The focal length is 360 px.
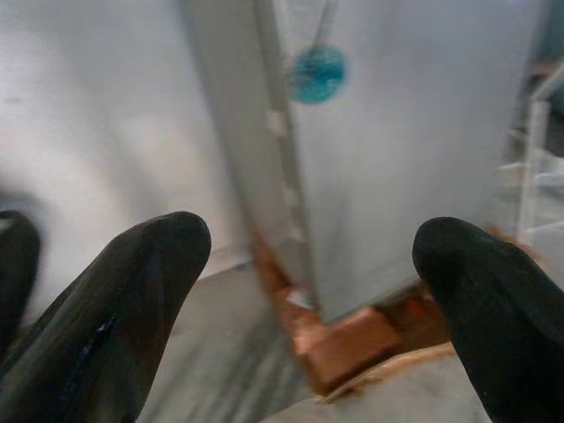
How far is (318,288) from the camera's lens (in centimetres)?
66.2

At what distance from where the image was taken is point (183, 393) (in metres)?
0.884

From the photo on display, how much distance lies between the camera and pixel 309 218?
1.816 ft

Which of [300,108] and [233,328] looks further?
[233,328]

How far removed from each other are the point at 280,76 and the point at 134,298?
39.5 cm

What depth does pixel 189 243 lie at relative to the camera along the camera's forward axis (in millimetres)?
93

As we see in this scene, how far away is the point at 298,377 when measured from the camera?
88.0 centimetres

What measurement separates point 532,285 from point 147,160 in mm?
963

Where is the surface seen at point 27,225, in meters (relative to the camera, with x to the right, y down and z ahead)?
(-0.563, 0.032, 0.785)

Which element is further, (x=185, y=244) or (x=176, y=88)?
(x=176, y=88)

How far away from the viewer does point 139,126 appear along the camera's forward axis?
886 millimetres

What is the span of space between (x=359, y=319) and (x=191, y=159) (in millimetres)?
605

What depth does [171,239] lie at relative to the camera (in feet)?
0.270

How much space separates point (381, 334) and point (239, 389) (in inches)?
14.57

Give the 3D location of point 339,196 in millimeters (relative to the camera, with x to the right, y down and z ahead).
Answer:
(85, -22, 552)

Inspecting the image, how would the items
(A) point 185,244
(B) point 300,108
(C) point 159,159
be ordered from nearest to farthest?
(A) point 185,244, (B) point 300,108, (C) point 159,159

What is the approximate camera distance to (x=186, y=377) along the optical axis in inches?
35.88

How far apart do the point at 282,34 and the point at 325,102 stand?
10.1 centimetres

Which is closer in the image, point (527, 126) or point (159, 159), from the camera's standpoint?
point (527, 126)

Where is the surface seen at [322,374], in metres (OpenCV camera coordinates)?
(0.086, 0.375, 0.818)

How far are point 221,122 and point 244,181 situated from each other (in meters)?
0.151

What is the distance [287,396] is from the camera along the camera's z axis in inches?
33.56

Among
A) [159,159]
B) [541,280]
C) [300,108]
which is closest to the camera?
[541,280]
